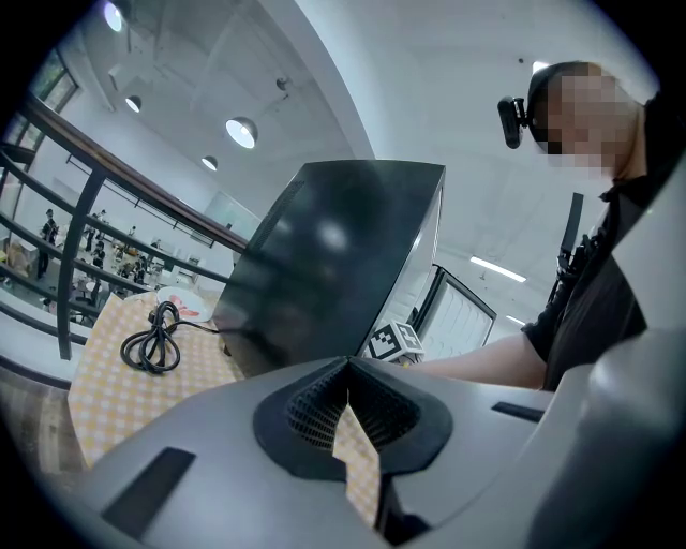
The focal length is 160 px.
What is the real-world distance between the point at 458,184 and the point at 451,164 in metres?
0.430

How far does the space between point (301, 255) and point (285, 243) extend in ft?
0.179

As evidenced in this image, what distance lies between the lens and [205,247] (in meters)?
3.595

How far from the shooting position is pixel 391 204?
22.2 cm

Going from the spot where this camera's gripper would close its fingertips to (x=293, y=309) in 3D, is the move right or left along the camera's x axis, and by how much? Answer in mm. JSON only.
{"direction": "left", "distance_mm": 85}

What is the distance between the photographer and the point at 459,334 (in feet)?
1.798

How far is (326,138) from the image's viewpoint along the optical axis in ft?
7.466

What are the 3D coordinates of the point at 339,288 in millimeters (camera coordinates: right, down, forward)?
(-8, 16, 211)

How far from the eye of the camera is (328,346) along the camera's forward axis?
19.1 centimetres

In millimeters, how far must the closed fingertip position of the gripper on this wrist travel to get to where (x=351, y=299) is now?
93

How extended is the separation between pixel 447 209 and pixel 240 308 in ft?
12.791

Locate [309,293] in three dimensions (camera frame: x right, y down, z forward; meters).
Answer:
(-0.052, 0.024, 0.227)

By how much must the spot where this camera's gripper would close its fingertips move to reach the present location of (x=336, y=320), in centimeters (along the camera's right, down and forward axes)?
(-2.0, 0.1, 8.9)

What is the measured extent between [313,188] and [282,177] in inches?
171.12

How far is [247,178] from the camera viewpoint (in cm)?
379.2

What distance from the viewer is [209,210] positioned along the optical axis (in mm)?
3884

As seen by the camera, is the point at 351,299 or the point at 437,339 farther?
the point at 437,339

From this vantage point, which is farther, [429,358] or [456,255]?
[456,255]

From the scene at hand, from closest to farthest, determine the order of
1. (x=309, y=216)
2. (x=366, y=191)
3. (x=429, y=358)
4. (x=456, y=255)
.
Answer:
1. (x=366, y=191)
2. (x=309, y=216)
3. (x=429, y=358)
4. (x=456, y=255)

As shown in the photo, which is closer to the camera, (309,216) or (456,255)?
(309,216)

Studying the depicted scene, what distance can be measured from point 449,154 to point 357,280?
10.205 ft

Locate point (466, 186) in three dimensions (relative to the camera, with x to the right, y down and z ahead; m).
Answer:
(2.158, -1.619, 2.273)

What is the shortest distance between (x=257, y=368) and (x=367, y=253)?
0.811 ft

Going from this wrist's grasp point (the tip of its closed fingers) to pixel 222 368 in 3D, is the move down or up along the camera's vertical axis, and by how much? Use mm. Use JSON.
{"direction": "down", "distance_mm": 122}

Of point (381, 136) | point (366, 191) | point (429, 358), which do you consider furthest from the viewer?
point (381, 136)

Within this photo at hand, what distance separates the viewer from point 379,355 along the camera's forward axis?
0.806ft

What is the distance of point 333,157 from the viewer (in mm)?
2624
